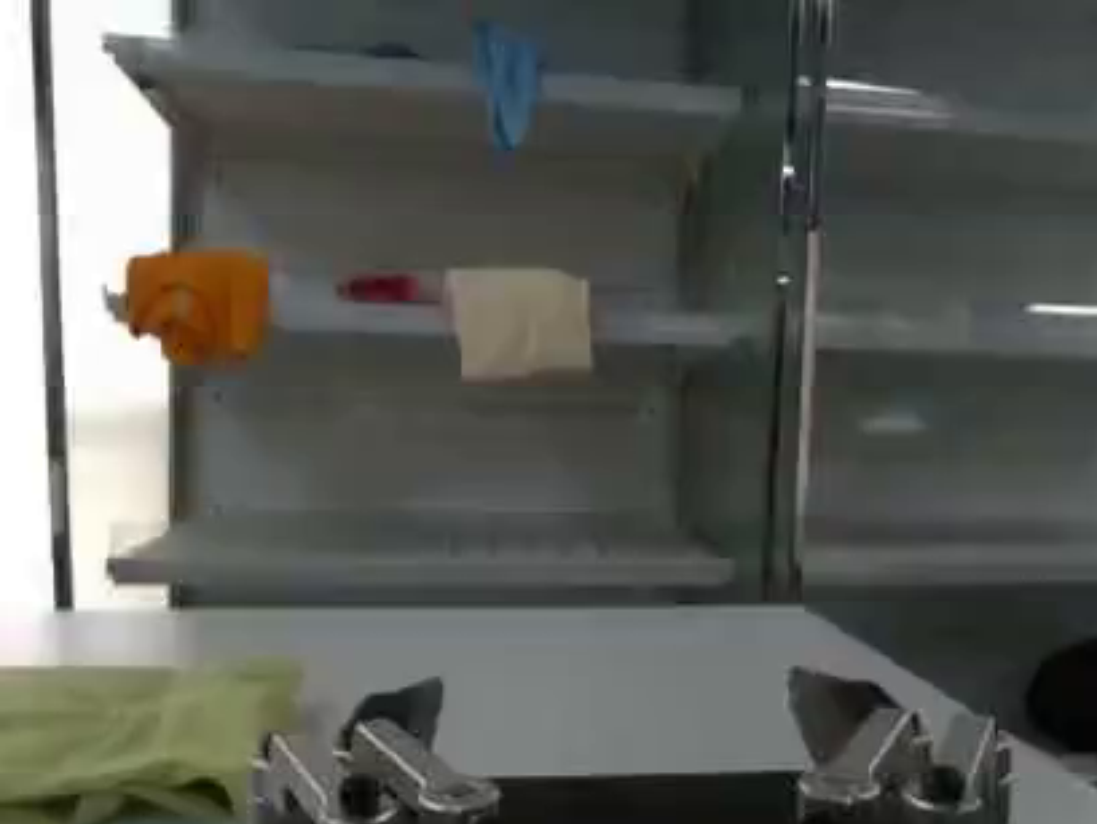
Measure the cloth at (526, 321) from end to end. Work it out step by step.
Real span ~ 19.5 cm
Opposite edges: (453, 325), (590, 319)
Span in the image = sqrt((590 - 453)**2 + (325 - 319)**2) = 137 px
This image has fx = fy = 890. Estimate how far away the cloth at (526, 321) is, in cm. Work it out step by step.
Distance = focal length * real span / span in the image = 890 * 19.5 / 137 = 126.7 cm
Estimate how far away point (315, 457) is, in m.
1.60
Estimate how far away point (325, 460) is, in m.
1.61
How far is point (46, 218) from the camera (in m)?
1.08
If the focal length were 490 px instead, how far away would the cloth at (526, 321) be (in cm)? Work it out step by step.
Distance = focal length * real span / span in the image = 490 * 19.5 / 137 = 69.7 cm
